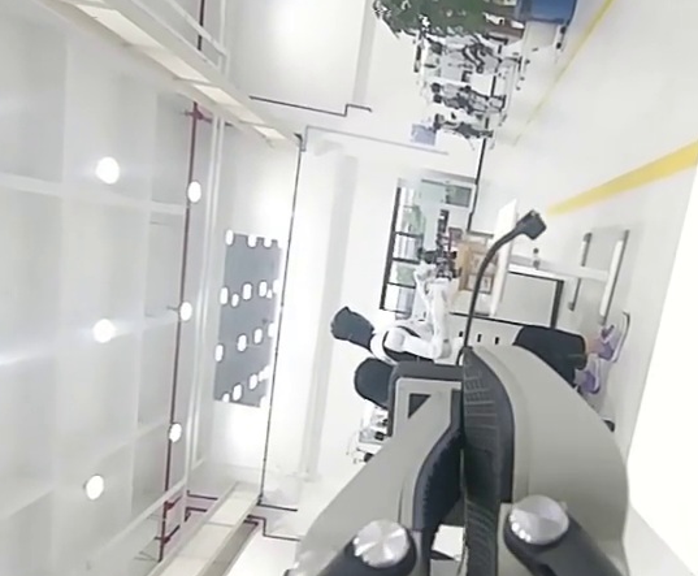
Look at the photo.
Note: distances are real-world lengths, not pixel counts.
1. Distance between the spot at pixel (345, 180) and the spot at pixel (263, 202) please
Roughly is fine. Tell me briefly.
roughly 1.0 m
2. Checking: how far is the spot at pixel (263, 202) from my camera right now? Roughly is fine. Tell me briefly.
Depth: 7.5 m.
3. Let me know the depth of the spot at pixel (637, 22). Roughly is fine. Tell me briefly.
3.1 m, roughly.
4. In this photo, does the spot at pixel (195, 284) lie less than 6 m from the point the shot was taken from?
no
